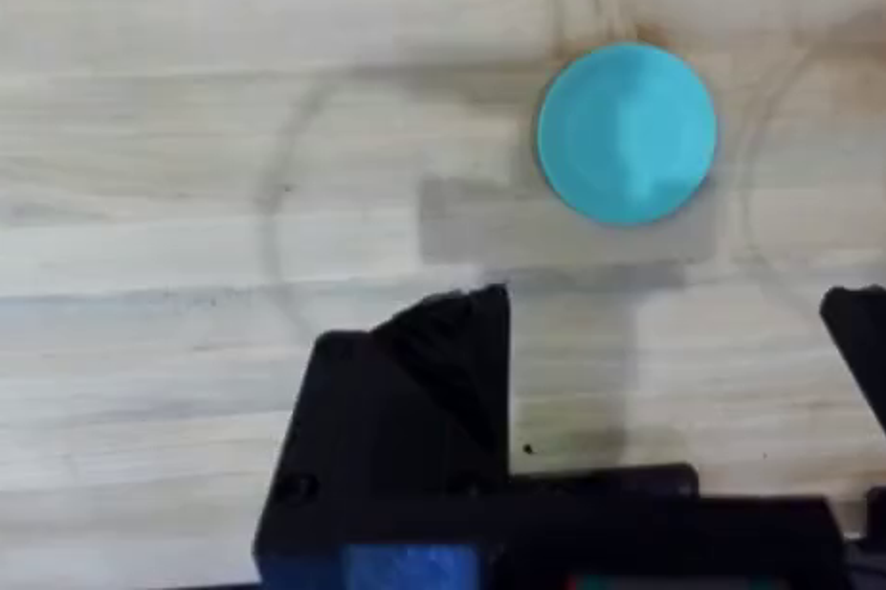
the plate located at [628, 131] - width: 11.7 cm
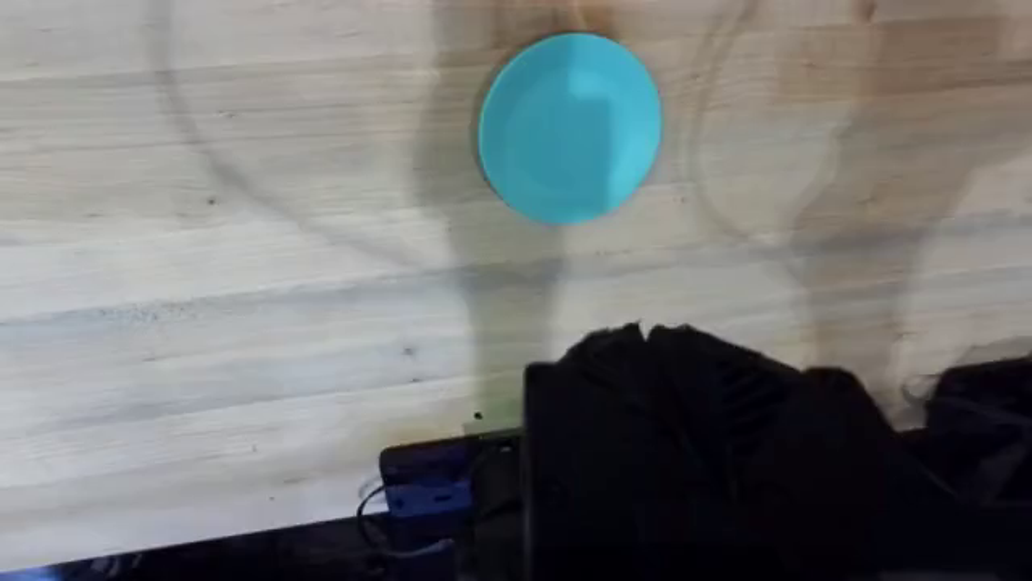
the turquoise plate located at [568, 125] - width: 11.5 cm
